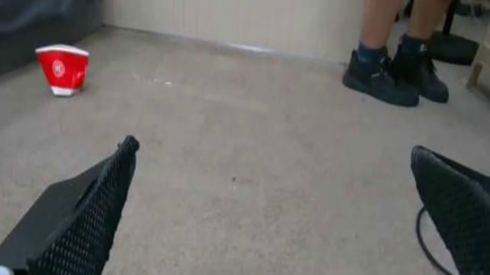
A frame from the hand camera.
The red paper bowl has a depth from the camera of 95.2 centimeters.
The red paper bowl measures 12.4 centimeters across.
